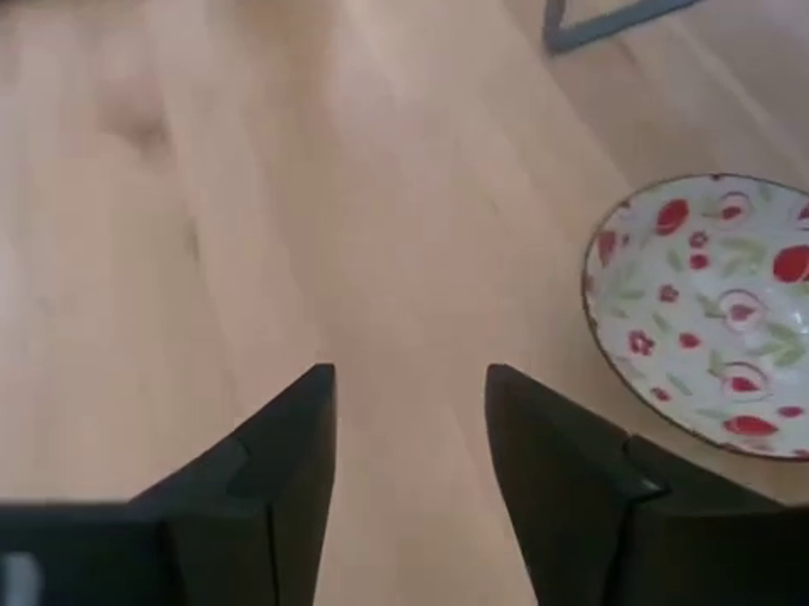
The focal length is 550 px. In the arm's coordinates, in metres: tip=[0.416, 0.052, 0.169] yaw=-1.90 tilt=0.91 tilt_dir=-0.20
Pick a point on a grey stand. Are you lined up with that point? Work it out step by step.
Grey stand: pixel (565, 39)
Spot straight below the gripper: (448, 524)
Offset right in the picture: about 0.096 m
Offset up in the picture: about 0.286 m
Picture right, in the arm's axes = (cos(yaw), sin(yaw)) = (cos(-1.90), sin(-1.90)) = (-0.323, -0.946)
Picture up, in the arm's axes = (-sin(yaw), cos(yaw)) = (0.946, -0.323)
Move = offset right * picture right + offset up * picture up = 0.096 * (-0.323, -0.946) + 0.286 * (0.946, -0.323) = (0.240, -0.183) m
Target = tip + move = (0.416, 0.052) + (0.240, -0.183) = (0.656, -0.131) m
Distance to move = sqrt(0.240^2 + (-0.183)^2) = 0.302 m
Lined up (within 0.02 m)? 0.302 >= 0.02, so no
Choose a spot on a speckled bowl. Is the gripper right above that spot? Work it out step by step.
Speckled bowl: pixel (745, 292)
Spot straight below the gripper: (448, 524)
Offset right in the picture: about 0.145 m
Offset up in the picture: about 0.096 m
Picture right, in the arm's axes = (cos(yaw), sin(yaw)) = (cos(-1.90), sin(-1.90)) = (-0.323, -0.946)
Picture up, in the arm's axes = (-sin(yaw), cos(yaw)) = (0.946, -0.323)
Move = offset right * picture right + offset up * picture up = 0.145 * (-0.323, -0.946) + 0.096 * (0.946, -0.323) = (0.044, -0.168) m
Target = tip + move = (0.416, 0.052) + (0.044, -0.168) = (0.460, -0.116) m
Distance to move = sqrt(0.044^2 + (-0.168)^2) = 0.174 m
Lined up (within 0.02 m)? 0.174 >= 0.02, so no
